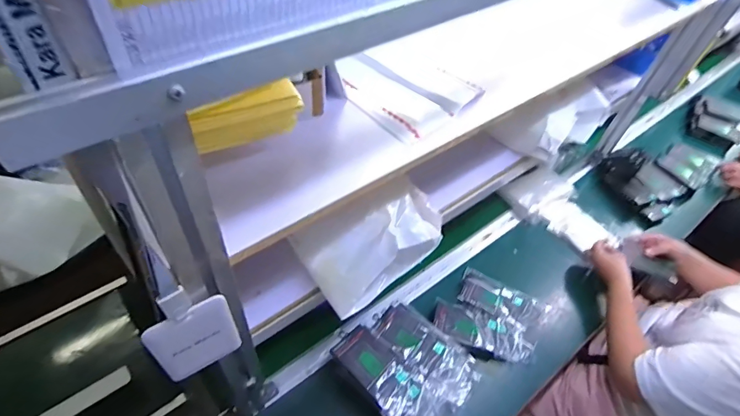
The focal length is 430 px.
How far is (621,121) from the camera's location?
118.4cm

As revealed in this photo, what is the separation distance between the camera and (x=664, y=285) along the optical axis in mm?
1444

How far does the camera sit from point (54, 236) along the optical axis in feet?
3.990

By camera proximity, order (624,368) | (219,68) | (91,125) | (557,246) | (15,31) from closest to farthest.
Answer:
(15,31) < (91,125) < (219,68) < (624,368) < (557,246)

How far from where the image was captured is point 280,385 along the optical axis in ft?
2.608

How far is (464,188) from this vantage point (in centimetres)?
86.4

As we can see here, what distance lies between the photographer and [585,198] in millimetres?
1219

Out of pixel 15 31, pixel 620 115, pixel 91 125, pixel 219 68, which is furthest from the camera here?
pixel 620 115

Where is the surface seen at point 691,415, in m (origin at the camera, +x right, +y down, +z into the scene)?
(0.598, 0.386, 0.798)

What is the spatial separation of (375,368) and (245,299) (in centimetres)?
26.0

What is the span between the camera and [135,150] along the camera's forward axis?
0.232 m

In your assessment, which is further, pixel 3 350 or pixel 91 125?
pixel 3 350

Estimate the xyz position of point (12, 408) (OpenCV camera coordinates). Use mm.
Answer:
(-609, 342, 731)

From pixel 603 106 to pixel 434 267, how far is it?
0.511 m

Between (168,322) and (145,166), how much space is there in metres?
0.153

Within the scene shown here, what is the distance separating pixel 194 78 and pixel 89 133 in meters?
0.055

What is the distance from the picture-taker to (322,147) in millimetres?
543

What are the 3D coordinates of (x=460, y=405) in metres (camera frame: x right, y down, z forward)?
(0.168, 0.367, 0.794)

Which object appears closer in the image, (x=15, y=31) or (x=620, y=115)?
(x=15, y=31)

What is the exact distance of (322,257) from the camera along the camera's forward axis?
0.656 m

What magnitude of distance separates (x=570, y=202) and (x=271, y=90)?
94.4cm

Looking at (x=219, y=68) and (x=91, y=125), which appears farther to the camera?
(x=219, y=68)

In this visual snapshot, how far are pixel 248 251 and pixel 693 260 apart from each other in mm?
1059
